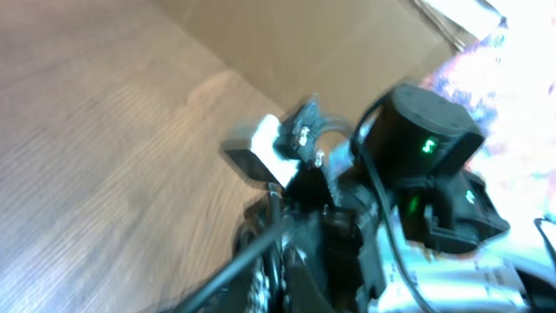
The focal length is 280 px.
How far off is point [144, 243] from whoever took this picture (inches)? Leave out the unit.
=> 16.6
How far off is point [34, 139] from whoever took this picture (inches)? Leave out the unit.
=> 16.1
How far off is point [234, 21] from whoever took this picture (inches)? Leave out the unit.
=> 30.0
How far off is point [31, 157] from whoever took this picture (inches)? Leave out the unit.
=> 15.5
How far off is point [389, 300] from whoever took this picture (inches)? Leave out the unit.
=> 14.7
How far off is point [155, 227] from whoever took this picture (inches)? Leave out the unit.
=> 17.5
